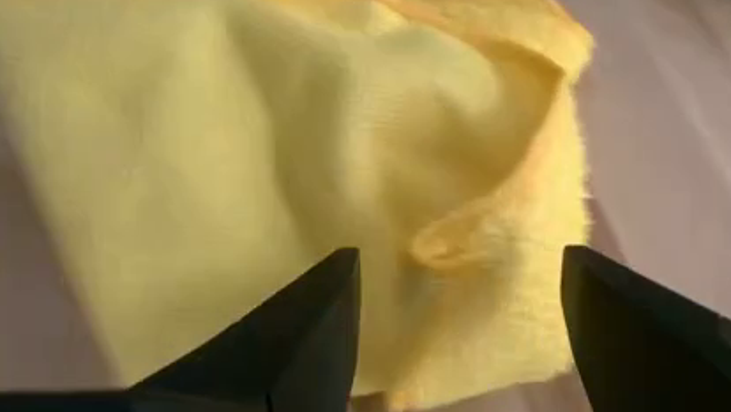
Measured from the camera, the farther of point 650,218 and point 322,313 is point 650,218.
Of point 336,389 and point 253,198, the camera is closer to point 336,389.
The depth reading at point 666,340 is 0.068 m.
